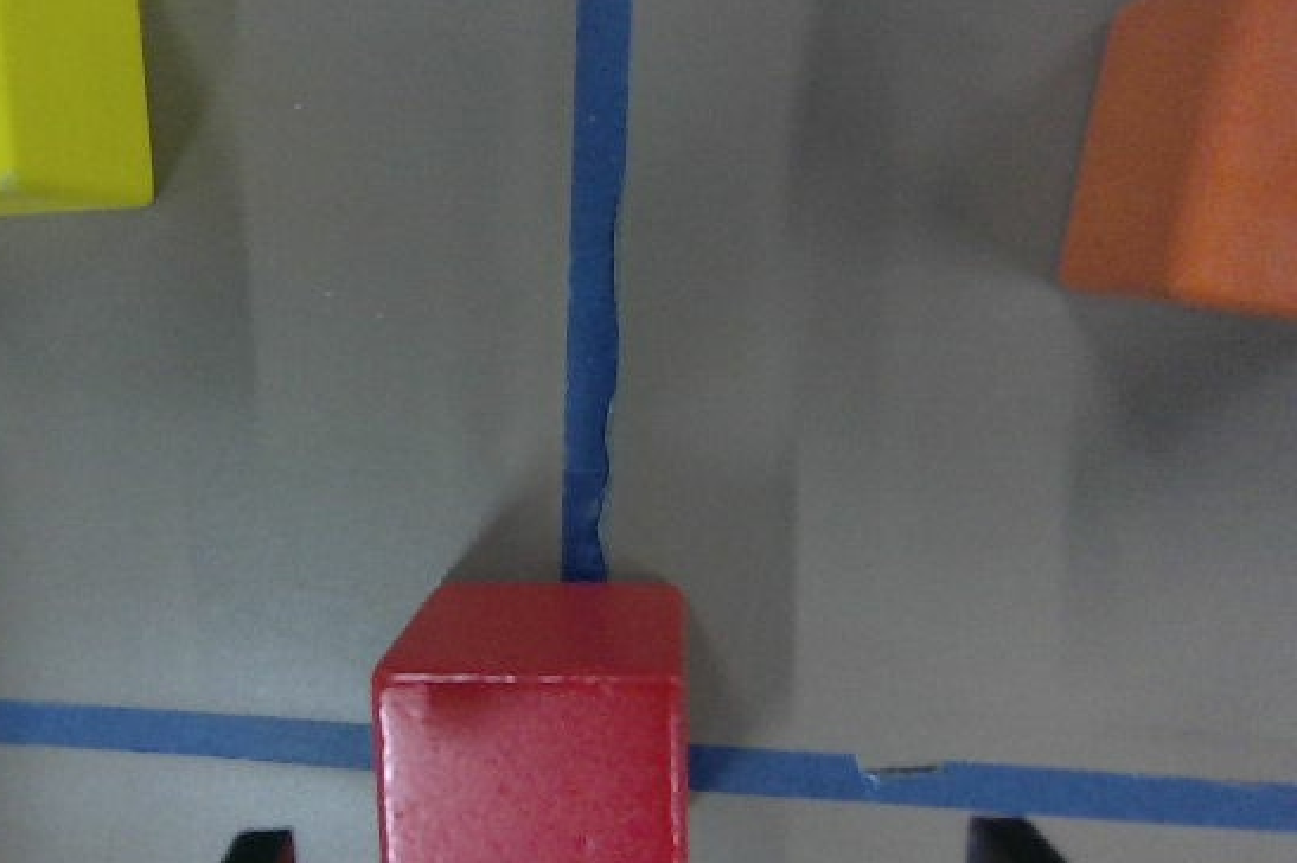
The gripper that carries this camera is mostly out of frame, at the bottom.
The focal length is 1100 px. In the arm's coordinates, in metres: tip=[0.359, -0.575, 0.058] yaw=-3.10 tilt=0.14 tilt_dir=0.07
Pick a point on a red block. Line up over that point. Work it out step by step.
Red block: at (539, 764)
Spot straight below the gripper: (631, 817)
Gap right in the image: about -0.015 m
Gap up in the image: about 0.009 m
Image right, in the arm's axes = (cos(yaw), sin(yaw)) = (cos(-3.10), sin(-3.10)) = (-0.999, -0.042)
Image up, in the arm's axes = (-sin(yaw), cos(yaw)) = (0.042, -0.999)
Move = gap right * image right + gap up * image up = -0.015 * (-0.999, -0.042) + 0.009 * (0.042, -0.999) = (0.015, -0.008) m
Target = tip + move = (0.359, -0.575) + (0.015, -0.008) = (0.374, -0.583) m
Length of the move = sqrt(0.015^2 + (-0.008)^2) = 0.017 m
Lined up before moving (within 0.02 m)? 0.017 < 0.02, so yes
